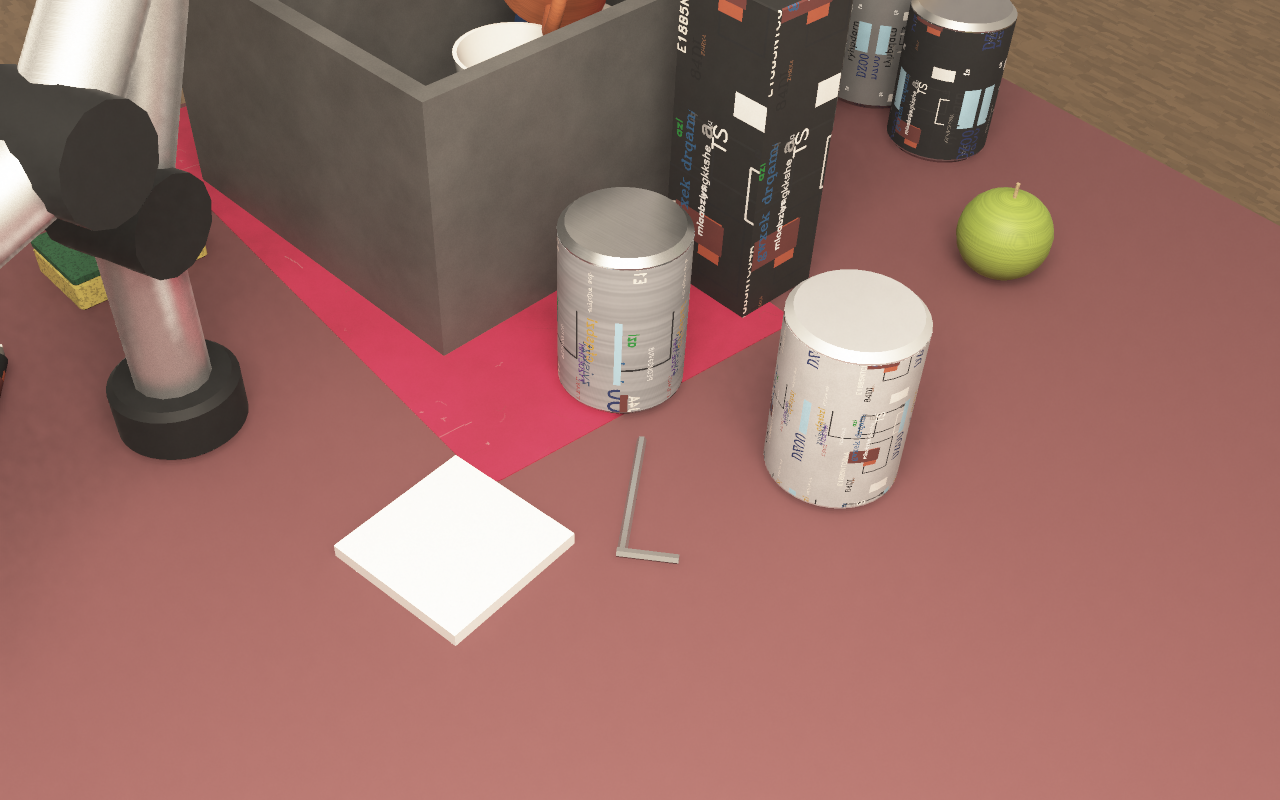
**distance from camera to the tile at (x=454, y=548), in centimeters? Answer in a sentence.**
It's 65.1 centimeters away.

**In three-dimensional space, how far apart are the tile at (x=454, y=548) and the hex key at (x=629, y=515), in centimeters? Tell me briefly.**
Around 9.3 centimeters, point to point.

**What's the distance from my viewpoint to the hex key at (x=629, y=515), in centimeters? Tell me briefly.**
67.6 centimeters.

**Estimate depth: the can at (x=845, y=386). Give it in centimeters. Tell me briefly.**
About 62.8 centimeters from the camera.

